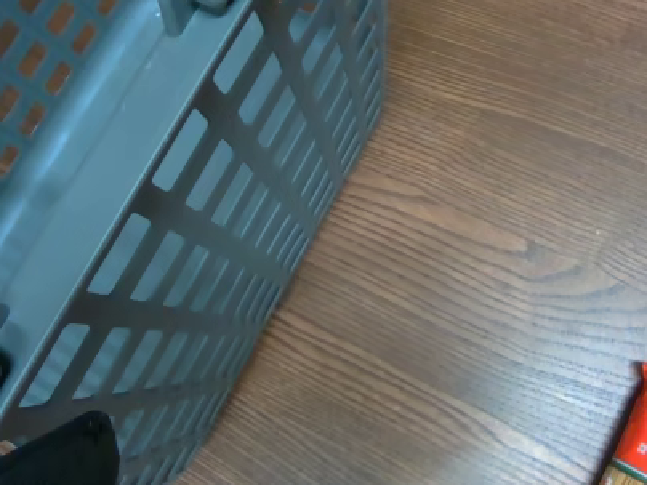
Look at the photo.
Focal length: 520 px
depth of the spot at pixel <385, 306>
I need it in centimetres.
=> 37.6 centimetres, roughly.
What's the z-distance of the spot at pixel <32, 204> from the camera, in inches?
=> That's 16.5 inches.
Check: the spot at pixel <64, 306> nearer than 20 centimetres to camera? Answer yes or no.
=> Yes.
